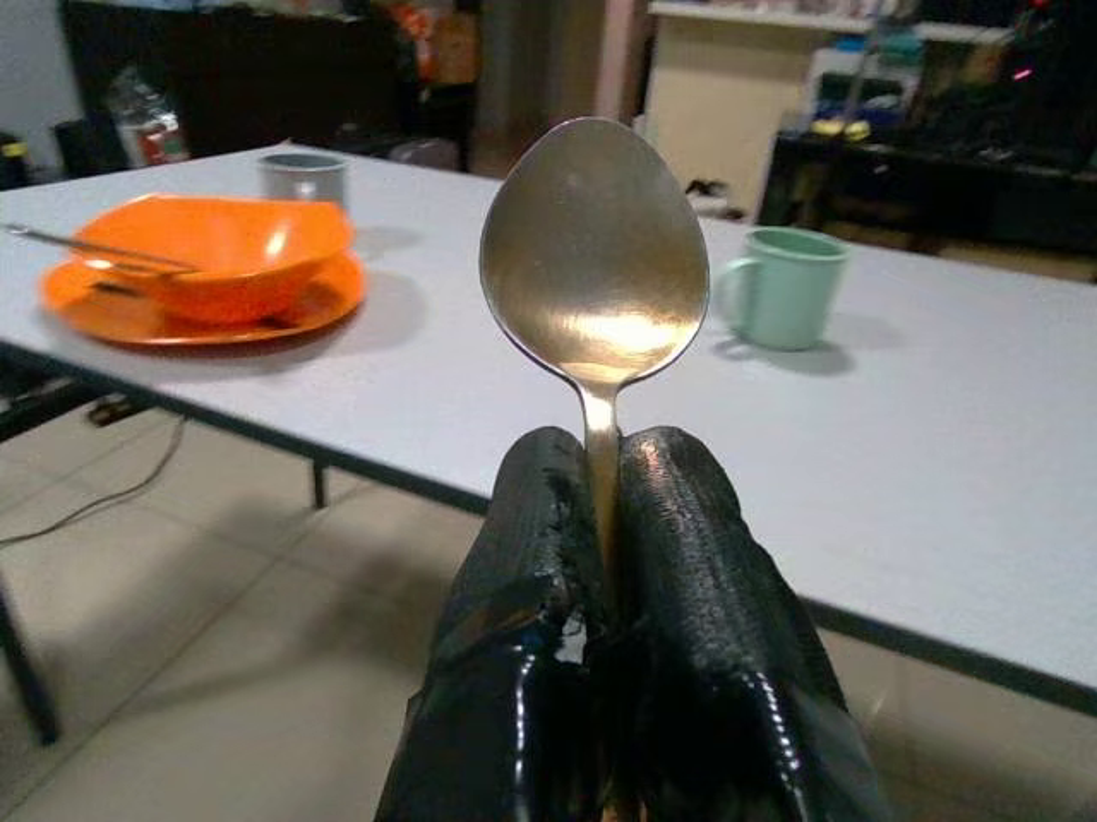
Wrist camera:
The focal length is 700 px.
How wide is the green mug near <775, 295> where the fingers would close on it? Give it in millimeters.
82
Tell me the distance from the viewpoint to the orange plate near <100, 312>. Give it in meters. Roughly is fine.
0.47
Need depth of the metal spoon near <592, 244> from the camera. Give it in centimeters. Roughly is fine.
12
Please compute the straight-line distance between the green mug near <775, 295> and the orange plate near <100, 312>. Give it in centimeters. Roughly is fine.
47
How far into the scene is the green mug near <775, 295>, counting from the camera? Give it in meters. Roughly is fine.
0.50
